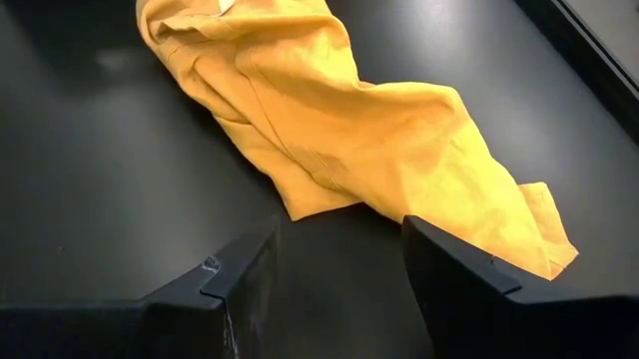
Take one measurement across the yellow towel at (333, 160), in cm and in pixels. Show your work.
Real size ~ 11.2 cm
Edge pixels: (293, 219), (386, 84)
Size in pixels = sqrt((386 - 293)**2 + (219 - 84)**2) = 164 px
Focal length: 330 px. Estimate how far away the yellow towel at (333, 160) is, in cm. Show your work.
Distance = focal length * real size / size in pixels = 330 * 11.2 / 164 = 22.5 cm
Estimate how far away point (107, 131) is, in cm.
23.2
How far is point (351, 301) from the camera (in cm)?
22.4
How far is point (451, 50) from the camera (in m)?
0.321
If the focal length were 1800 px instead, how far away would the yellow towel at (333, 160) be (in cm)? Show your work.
Distance = focal length * real size / size in pixels = 1800 * 11.2 / 164 = 122.9 cm
